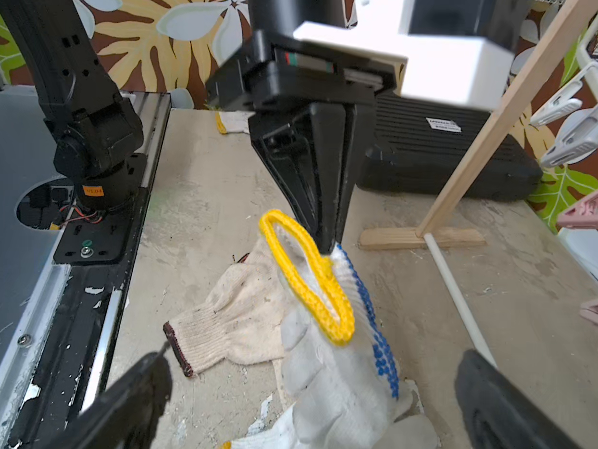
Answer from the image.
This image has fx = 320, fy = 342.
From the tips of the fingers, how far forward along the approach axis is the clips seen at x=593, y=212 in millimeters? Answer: About 155 mm
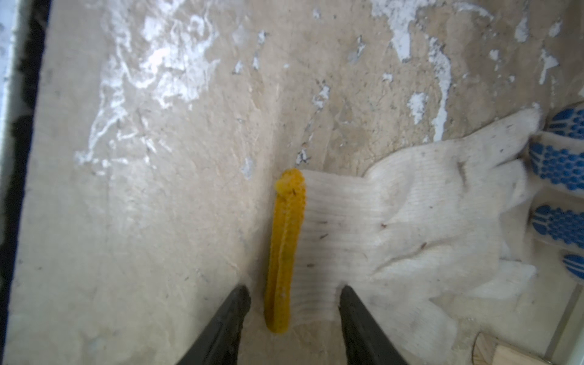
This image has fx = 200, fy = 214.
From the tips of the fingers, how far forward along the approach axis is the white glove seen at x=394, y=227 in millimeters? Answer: About 27 mm
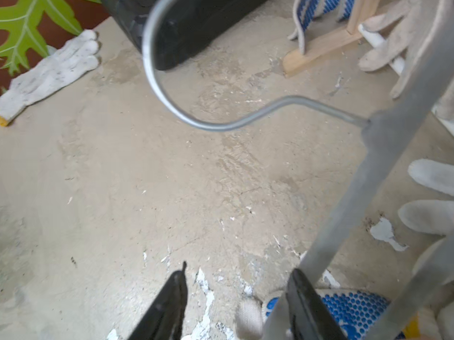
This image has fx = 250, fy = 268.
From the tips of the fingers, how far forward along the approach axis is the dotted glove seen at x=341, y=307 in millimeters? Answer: About 56 mm
